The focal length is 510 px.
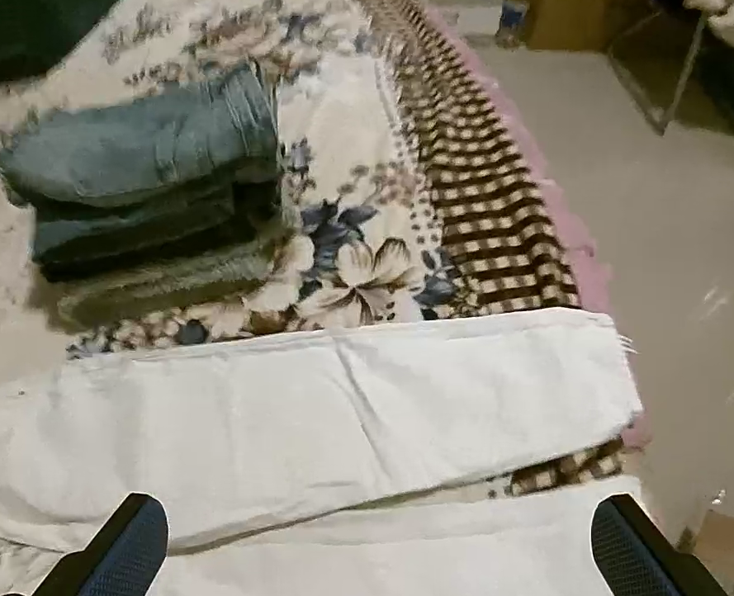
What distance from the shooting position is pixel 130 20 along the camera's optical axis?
0.79 m

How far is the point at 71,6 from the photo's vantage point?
816 mm

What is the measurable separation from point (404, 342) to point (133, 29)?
0.79m

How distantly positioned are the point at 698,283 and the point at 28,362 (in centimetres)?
139.0

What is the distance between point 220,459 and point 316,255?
0.22 m

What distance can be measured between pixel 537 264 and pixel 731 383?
2.894ft

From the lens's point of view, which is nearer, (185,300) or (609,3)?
(185,300)

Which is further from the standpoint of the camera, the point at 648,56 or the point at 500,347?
the point at 648,56

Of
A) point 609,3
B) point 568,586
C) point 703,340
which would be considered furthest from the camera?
point 609,3

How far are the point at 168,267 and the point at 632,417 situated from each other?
45.6 cm

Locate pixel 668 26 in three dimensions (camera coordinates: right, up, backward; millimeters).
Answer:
(1156, 1103, -1509)

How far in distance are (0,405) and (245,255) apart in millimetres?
316

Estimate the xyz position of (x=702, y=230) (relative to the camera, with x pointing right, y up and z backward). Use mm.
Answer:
(951, 217, -1202)

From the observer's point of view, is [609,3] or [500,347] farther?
[609,3]

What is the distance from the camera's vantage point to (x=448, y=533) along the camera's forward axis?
38.0cm

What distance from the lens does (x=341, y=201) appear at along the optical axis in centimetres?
53.2

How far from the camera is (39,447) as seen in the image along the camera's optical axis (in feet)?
1.33

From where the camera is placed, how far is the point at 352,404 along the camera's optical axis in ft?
1.40

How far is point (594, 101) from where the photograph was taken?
1.45 m

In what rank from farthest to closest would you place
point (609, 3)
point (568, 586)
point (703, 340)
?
point (609, 3), point (703, 340), point (568, 586)

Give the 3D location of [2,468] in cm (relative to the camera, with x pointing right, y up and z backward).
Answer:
(-37.5, -16.2, -39.2)

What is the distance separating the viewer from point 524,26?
62.02 inches

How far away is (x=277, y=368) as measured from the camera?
441mm
